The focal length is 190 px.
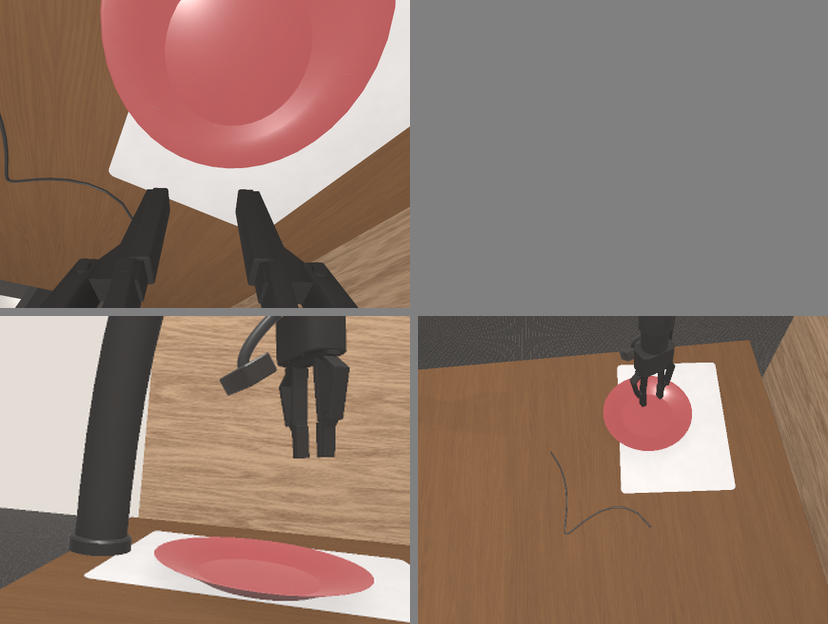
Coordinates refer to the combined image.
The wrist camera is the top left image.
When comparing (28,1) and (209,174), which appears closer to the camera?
(28,1)

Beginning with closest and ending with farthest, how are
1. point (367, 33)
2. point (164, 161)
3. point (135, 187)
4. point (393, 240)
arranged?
point (367, 33)
point (164, 161)
point (135, 187)
point (393, 240)

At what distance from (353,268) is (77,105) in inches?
27.08

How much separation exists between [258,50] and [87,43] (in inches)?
7.26

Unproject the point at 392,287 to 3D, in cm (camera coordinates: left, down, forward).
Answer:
(-39.6, 28.1, 40.9)

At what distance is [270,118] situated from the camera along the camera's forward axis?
24.5cm

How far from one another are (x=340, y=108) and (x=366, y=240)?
1.497 ft

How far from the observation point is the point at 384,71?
0.211m

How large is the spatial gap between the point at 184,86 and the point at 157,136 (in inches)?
2.79

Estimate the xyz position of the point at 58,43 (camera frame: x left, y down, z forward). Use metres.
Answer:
(0.161, -0.121, 0.213)

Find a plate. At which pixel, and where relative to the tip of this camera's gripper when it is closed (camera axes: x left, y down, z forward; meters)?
[241, 71], offset (-0.042, -0.119, 0.101)

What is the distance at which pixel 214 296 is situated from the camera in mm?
626

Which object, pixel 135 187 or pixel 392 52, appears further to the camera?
pixel 135 187

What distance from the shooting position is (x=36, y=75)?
0.235 metres

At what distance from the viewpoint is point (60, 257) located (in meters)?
0.520

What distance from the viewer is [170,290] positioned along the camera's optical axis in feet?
2.019

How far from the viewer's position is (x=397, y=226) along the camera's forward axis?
0.439m

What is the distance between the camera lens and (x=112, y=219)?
405 millimetres
